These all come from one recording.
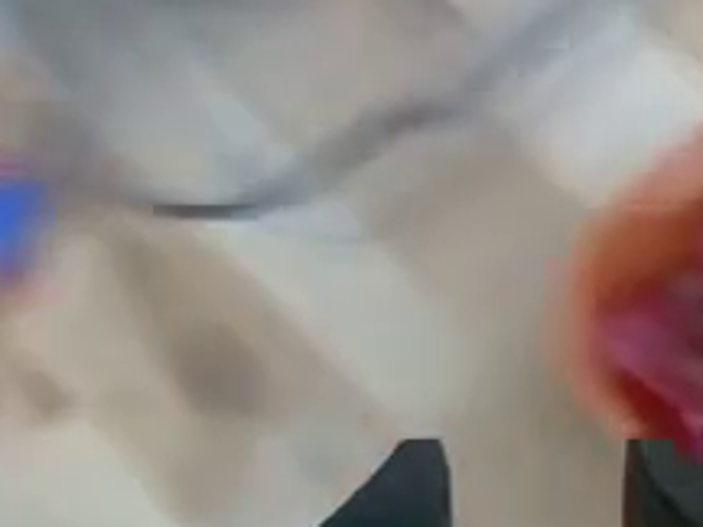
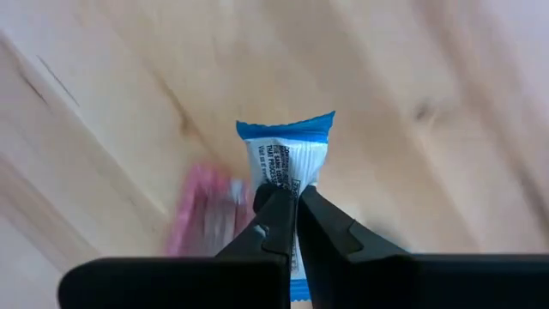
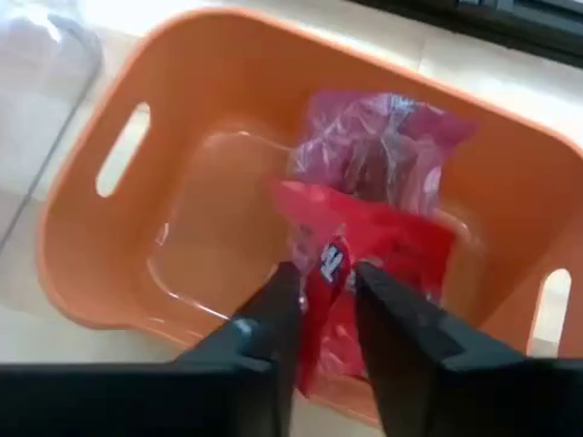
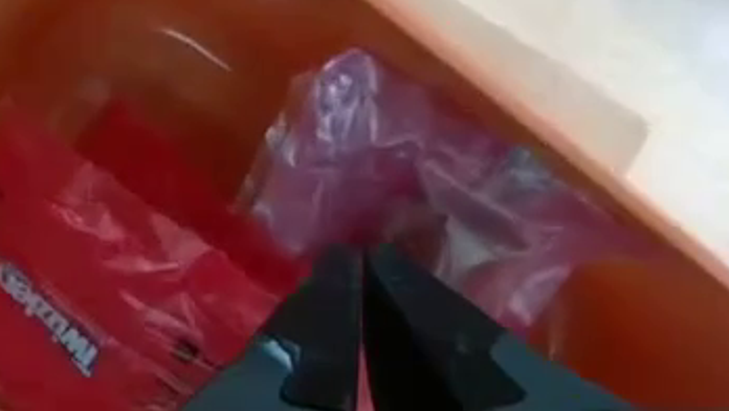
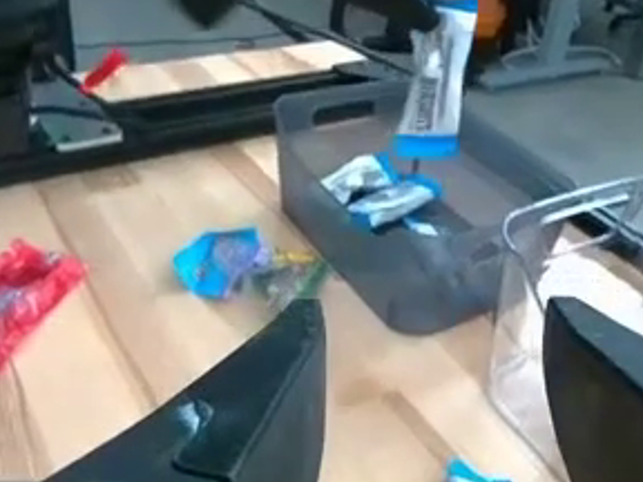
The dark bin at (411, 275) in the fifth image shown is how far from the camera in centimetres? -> about 42.3 centimeters
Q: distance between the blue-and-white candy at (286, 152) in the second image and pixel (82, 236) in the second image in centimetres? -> about 13.3 centimeters
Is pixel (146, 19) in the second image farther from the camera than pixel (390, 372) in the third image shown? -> yep
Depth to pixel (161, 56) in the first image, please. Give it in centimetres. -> about 29.6 centimeters
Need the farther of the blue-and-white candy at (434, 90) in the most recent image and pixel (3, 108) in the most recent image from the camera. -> pixel (3, 108) in the most recent image
